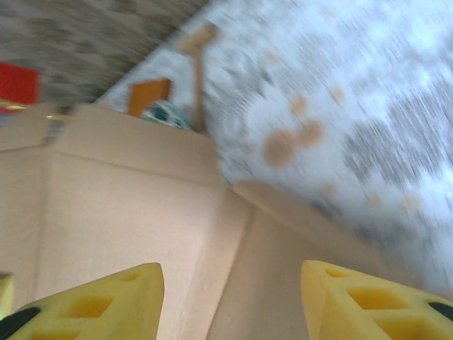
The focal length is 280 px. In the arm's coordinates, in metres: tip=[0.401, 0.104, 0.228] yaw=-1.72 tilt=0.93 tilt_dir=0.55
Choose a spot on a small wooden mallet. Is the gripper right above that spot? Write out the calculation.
Small wooden mallet: at (191, 45)
Spot straight below the gripper: (383, 246)
Gap right in the image ≈ -0.228 m
Gap up in the image ≈ 0.306 m
Image right, in the arm's axes = (cos(yaw), sin(yaw)) = (cos(-1.72), sin(-1.72)) = (-0.149, -0.989)
Image up, in the arm's axes = (-sin(yaw), cos(yaw)) = (0.989, -0.149)
Move = gap right * image right + gap up * image up = -0.228 * (-0.149, -0.989) + 0.306 * (0.989, -0.149) = (0.337, 0.180) m
New position = tip + move = (0.401, 0.104) + (0.337, 0.180) = (0.738, 0.284) m
Distance to move = sqrt(0.337^2 + 0.180^2) = 0.382 m
Lined up (within 0.02 m)? 0.382 >= 0.02, so no
